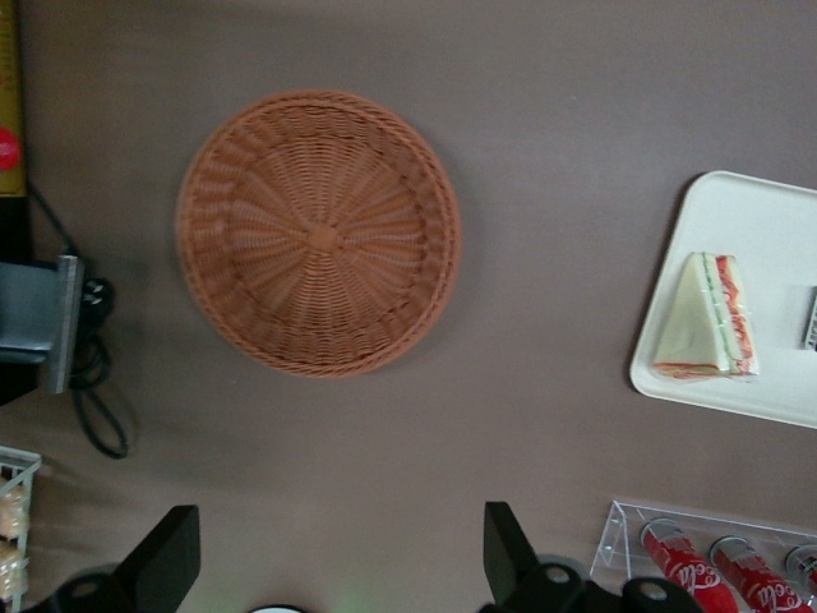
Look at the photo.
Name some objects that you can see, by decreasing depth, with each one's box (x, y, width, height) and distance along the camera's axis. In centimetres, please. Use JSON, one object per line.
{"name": "red soda can", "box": [641, 518, 98, 95], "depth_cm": 61.1}
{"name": "red soda can", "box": [710, 536, 103, 77], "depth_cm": 56.5}
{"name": "white tray", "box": [631, 171, 186, 257], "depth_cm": 55.1}
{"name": "brown wicker basket", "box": [177, 91, 284, 286], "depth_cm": 54.6}
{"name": "sandwich", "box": [654, 253, 104, 126], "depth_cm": 51.6}

